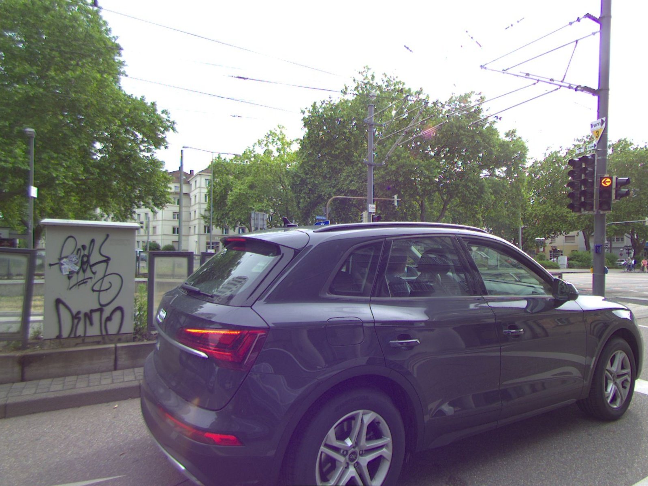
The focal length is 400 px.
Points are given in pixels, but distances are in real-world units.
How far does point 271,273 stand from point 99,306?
2990 mm

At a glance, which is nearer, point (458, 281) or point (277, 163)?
point (458, 281)

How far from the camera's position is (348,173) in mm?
43585

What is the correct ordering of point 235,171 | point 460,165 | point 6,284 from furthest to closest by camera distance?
1. point 235,171
2. point 460,165
3. point 6,284

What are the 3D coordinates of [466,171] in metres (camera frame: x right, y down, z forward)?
(12.95, -6.27, 35.96)

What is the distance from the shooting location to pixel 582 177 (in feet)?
31.8

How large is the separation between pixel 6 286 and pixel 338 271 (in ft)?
39.0

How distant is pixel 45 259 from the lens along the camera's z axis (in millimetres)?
3987

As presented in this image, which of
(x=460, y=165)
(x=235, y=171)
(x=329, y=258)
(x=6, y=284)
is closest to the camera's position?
(x=329, y=258)

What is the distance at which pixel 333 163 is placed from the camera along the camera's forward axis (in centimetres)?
5479

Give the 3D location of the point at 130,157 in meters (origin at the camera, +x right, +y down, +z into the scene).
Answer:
(-15.00, -6.41, 31.44)

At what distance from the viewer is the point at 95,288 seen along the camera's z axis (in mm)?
4192

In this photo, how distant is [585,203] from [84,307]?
10471mm

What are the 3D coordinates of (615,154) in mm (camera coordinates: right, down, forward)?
(44859, -13051, 60213)

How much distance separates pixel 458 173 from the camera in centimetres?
3798

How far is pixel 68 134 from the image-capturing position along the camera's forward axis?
25.1m

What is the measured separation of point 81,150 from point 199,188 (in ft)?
169

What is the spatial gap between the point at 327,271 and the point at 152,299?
305 cm

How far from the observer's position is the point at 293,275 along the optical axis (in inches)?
84.8

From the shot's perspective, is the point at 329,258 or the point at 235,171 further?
the point at 235,171

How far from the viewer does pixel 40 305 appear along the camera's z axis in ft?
12.9

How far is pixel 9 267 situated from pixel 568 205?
1639 cm
